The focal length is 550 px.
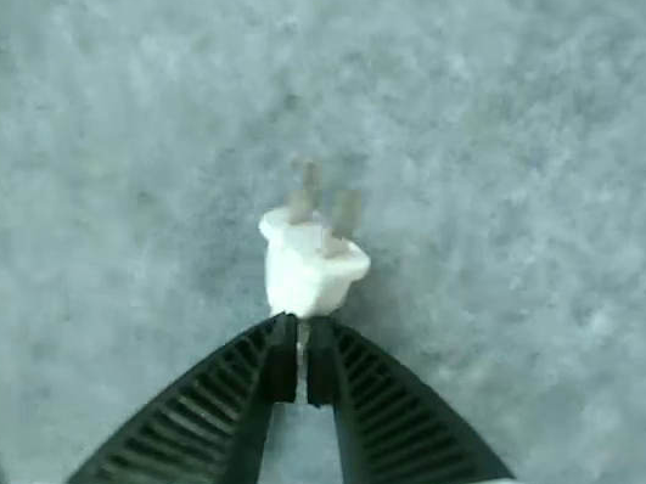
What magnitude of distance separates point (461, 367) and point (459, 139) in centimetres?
4.8

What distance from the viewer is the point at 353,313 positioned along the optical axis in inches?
4.77

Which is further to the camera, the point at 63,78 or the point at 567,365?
the point at 63,78

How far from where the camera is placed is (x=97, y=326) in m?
0.17

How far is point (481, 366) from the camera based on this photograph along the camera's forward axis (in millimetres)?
113

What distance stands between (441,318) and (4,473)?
0.20 metres

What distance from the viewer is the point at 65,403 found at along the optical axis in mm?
187

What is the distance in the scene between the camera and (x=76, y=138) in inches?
5.96

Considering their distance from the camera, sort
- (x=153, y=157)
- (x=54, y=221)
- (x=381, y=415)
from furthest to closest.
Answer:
1. (x=54, y=221)
2. (x=153, y=157)
3. (x=381, y=415)

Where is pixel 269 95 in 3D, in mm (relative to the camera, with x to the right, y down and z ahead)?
(-12, -32, 118)

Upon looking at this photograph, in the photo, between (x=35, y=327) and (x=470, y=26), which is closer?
(x=470, y=26)

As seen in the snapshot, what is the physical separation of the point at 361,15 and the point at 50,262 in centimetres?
12.3

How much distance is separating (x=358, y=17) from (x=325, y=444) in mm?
99

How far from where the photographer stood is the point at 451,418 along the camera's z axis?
9.4 centimetres

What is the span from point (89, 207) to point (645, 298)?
0.14m

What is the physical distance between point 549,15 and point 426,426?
0.07 meters

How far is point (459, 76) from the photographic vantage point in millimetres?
99

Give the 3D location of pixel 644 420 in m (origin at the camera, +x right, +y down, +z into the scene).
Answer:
(0.059, 0.033, 0.100)

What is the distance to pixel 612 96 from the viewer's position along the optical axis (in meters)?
0.09

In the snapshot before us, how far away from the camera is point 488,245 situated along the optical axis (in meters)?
0.10

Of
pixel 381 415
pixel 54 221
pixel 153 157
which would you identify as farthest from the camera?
pixel 54 221

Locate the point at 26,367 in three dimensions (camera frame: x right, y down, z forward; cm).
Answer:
(-10.1, 4.3, 19.2)

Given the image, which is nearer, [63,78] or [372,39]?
[372,39]
